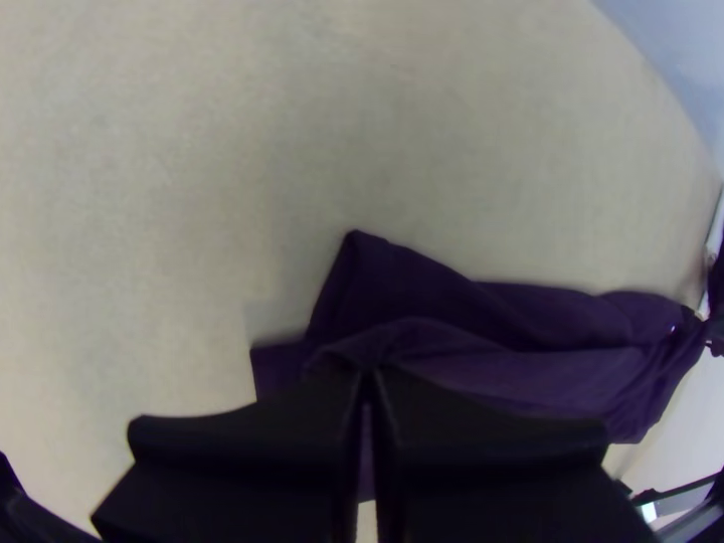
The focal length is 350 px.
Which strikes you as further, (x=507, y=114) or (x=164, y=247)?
(x=507, y=114)

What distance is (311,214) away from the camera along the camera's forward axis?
158mm

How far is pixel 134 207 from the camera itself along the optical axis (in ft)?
0.426

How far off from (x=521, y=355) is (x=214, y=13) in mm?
256

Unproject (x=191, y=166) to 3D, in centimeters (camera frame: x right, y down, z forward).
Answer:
(-7.5, -4.6, 13.5)

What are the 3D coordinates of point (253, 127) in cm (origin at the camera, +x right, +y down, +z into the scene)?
(-4.8, -6.4, 13.9)

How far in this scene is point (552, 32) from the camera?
0.565 ft

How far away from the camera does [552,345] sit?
21.1 centimetres

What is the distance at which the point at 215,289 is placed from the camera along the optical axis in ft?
0.499

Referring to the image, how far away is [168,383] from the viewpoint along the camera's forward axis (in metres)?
0.155

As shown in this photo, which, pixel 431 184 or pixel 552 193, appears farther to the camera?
pixel 552 193

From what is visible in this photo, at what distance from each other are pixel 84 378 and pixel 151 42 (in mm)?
173

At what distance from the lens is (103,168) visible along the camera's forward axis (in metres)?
0.120

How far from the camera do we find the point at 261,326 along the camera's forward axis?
0.539 ft

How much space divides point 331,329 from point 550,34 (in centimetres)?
24.2

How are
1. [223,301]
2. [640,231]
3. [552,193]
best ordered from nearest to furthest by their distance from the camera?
[223,301] → [552,193] → [640,231]

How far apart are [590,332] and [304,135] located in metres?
0.245

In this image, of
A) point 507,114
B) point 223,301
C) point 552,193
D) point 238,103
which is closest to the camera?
point 238,103

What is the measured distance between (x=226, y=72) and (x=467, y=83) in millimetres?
124

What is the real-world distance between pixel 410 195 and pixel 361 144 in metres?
0.036

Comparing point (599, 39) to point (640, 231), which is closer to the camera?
point (599, 39)

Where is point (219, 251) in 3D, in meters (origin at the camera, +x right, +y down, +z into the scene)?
(-0.065, -0.009, 0.149)

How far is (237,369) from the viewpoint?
0.544ft
